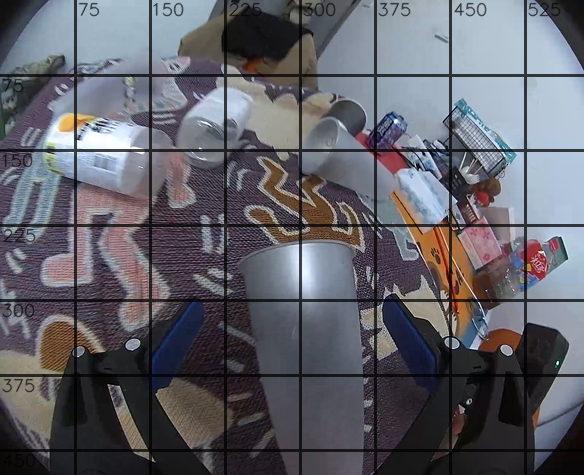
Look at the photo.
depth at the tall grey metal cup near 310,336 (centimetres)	11.2
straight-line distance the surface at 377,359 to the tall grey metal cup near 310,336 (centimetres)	14.8
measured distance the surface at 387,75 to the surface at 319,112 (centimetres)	91.0
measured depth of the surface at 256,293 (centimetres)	12.9
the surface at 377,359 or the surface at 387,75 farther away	surface at 387,75
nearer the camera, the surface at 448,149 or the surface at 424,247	surface at 424,247
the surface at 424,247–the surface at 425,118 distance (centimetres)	77.7
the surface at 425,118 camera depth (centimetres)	80.4
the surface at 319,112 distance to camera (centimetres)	43.6
